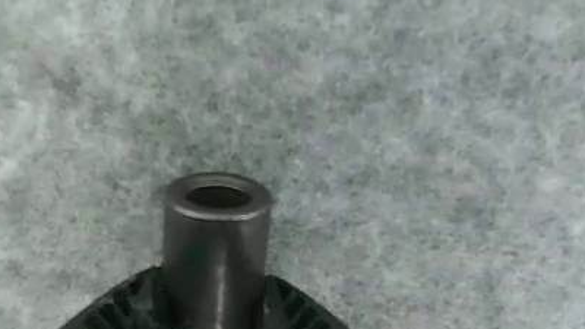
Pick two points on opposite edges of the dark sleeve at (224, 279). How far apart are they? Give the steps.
Physical size: about 1.8 cm
Edge pixels: (163, 276), (263, 281)
Size in the image = sqrt((263 - 163)^2 + (281 - 276)^2) = 100 px
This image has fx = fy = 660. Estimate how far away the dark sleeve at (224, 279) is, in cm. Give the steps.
Depth = focal length * physical size / size in the image = 660 * 1.8 / 100 = 11.9 cm
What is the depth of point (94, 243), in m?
0.139
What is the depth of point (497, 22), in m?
0.128
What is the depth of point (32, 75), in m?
0.132
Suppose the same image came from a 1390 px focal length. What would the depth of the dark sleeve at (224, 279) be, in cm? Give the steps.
Depth = focal length * physical size / size in the image = 1390 * 1.8 / 100 = 25.0 cm
